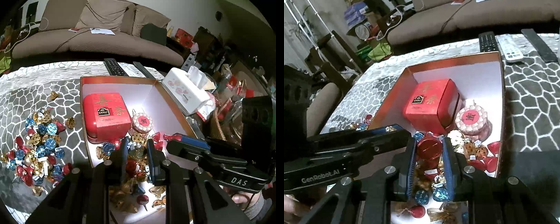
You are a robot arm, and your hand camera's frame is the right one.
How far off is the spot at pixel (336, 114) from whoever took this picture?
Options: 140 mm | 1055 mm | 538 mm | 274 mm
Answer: 538 mm
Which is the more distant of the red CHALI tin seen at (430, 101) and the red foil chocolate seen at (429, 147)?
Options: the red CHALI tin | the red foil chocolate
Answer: the red CHALI tin
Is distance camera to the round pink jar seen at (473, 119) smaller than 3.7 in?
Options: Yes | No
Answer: No
